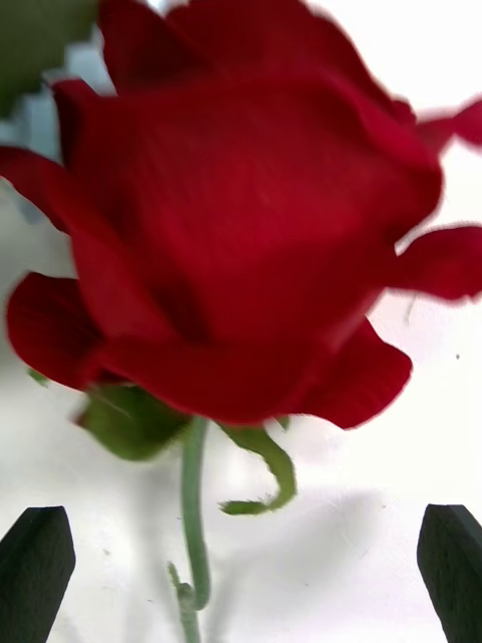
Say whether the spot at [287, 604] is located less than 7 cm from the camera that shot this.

nope

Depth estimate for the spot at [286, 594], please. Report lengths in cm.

14.1 cm

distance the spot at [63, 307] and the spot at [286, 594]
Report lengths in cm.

12.8 cm

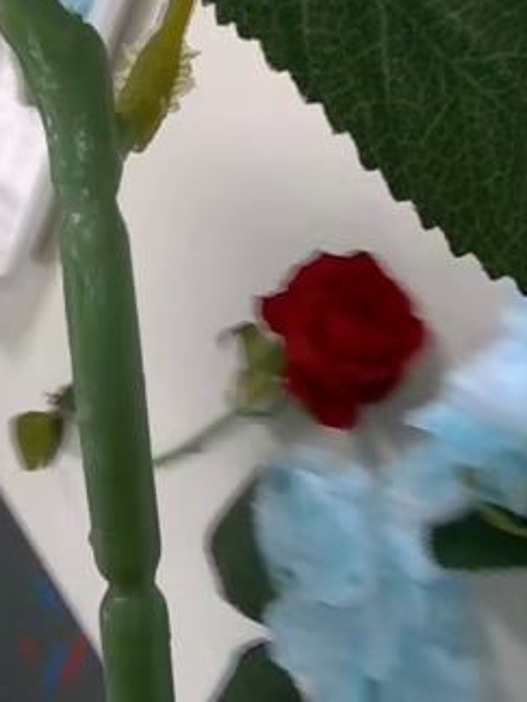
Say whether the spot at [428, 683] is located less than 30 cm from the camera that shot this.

nope

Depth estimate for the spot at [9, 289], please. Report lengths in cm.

76.2 cm

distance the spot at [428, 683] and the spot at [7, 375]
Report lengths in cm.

54.4 cm

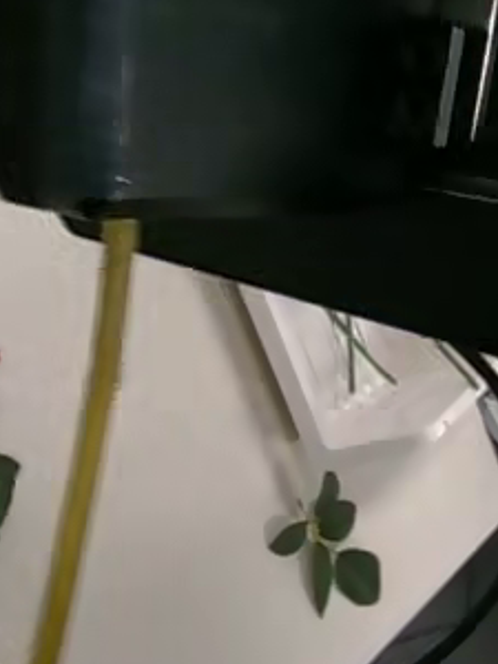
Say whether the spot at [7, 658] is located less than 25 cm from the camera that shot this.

nope

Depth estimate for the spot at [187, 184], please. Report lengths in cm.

8.7 cm

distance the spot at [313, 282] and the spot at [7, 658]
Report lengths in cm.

44.9 cm

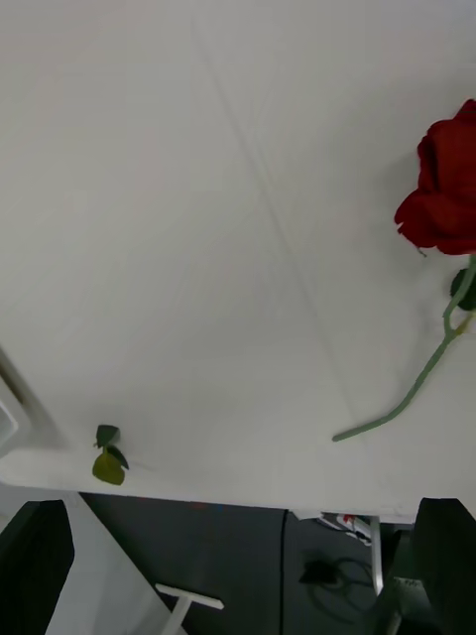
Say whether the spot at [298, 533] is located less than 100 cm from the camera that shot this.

nope

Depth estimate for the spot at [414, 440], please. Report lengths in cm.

35.0 cm

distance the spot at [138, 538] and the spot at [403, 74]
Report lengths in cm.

295.0 cm

